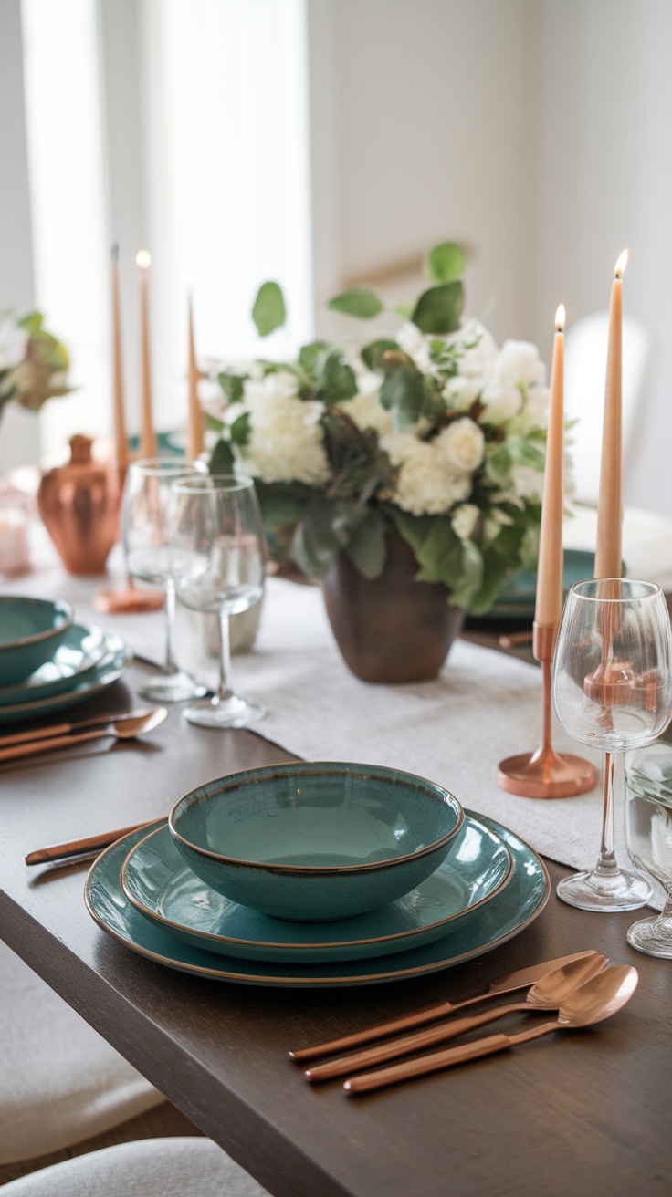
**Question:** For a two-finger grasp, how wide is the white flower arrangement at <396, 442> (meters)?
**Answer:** Somewhere near 0.28 meters.

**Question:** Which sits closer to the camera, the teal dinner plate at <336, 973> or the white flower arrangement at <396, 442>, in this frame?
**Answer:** Should be the teal dinner plate.

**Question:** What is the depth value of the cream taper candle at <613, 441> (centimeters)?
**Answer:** Estimated at 129 centimeters.

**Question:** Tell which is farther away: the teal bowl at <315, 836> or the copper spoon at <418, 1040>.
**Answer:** The teal bowl.

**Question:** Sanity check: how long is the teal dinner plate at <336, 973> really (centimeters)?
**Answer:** Maybe 26 centimeters.

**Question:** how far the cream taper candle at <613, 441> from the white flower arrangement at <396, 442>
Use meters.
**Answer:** 0.33 meters

